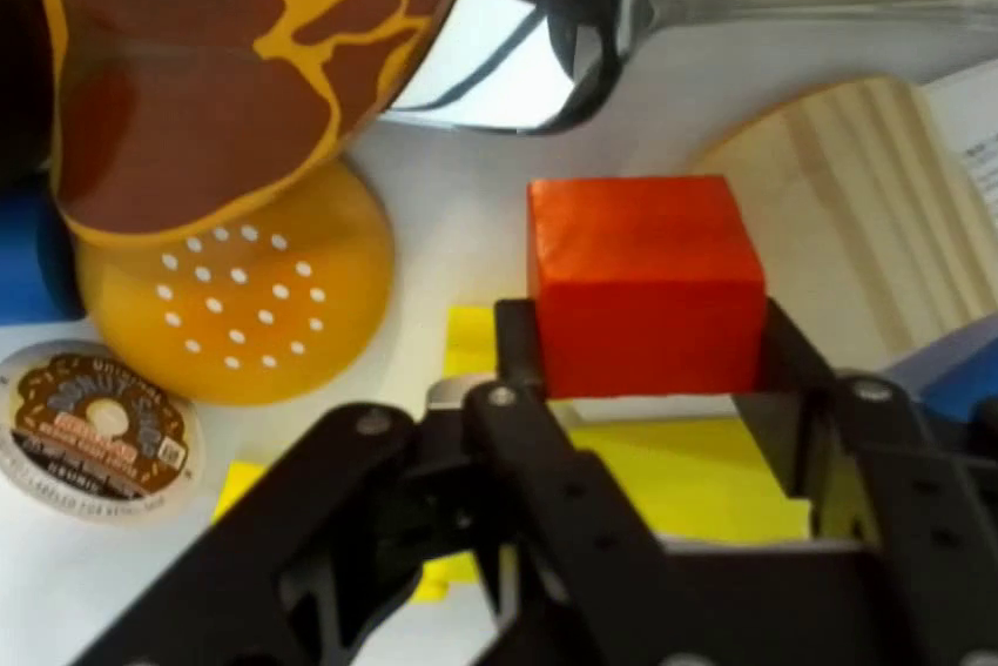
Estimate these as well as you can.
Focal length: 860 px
Input: Any idea how wide the orange block seen at 648,290 is?
Output: 4.1 cm
Input: Find the real distance, not the image one, between the spoon seen at 901,8 and the orange block seen at 648,290.
Output: 9.4 cm
Input: Guess how far the spoon seen at 901,8 is from the lens.
Output: 18.7 cm
Input: Compute the depth of the orange block seen at 648,290 in camera coordinates.
Output: 15.0 cm
